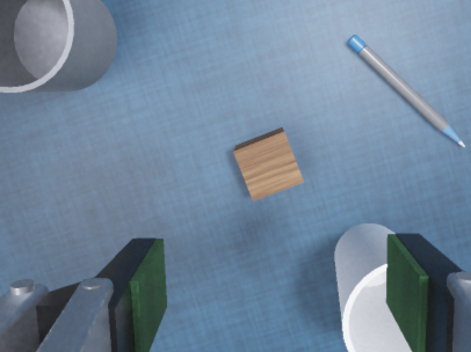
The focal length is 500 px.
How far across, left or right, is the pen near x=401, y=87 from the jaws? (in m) right by 0.090
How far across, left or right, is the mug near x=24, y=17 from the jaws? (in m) left by 0.165
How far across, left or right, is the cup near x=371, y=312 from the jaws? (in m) right by 0.068
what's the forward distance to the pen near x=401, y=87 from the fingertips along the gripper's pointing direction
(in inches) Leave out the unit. 8.0
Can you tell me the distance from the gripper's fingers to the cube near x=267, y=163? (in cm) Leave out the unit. 17.5
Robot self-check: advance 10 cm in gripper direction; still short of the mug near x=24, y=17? Yes.
